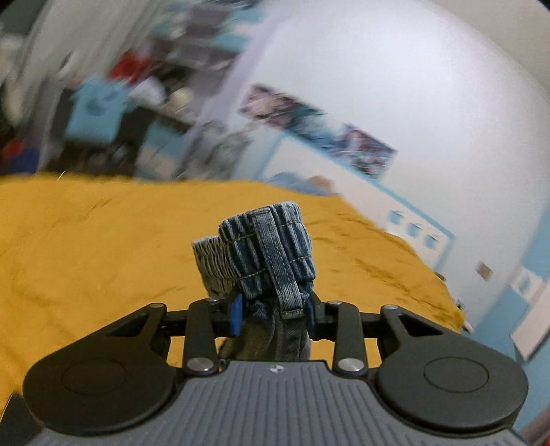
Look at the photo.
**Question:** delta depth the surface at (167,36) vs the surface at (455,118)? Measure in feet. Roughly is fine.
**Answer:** 1 foot

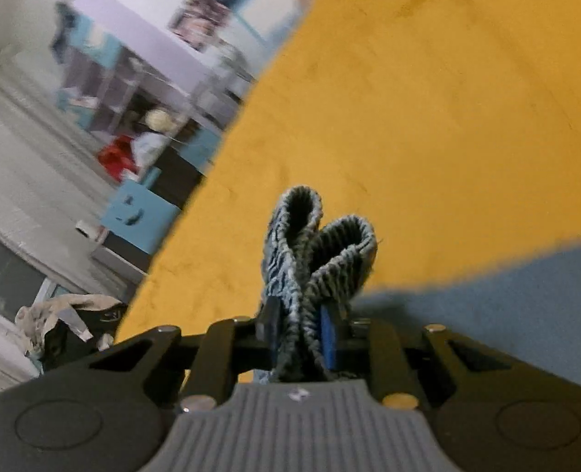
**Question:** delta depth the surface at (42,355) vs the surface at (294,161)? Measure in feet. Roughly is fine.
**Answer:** 3 feet

